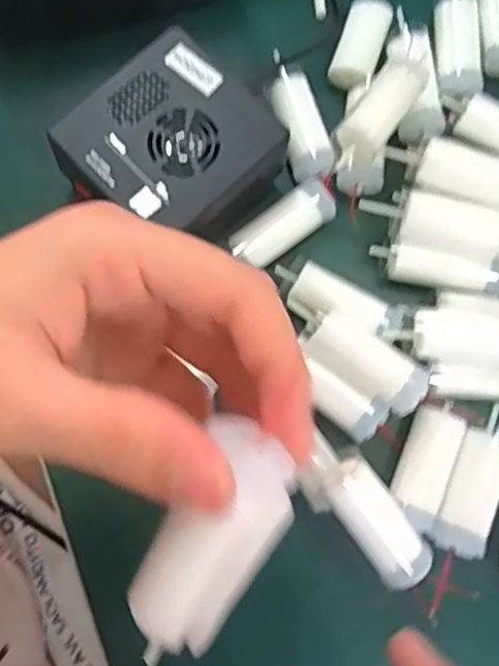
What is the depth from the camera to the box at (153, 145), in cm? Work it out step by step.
Edges: (86, 197), (228, 73)
Physical size across the view ≈ 8.3 cm
Apparent size = √((228 − 86)² + (197 − 73)²) = 189 px
Focal length ≈ 660 px
Distance = focal length × physical size ÷ apparent size = 660 × 8.3 ÷ 189 = 29.0 cm
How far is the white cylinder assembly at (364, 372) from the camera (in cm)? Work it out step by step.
Edges: (312, 327), (423, 400)
Physical size across the view ≈ 5.5 cm
Apparent size = √((423 − 312)² + (400 − 327)²) = 133 px
Distance = focal length × physical size ÷ apparent size = 660 × 5.5 ÷ 133 = 27.3 cm
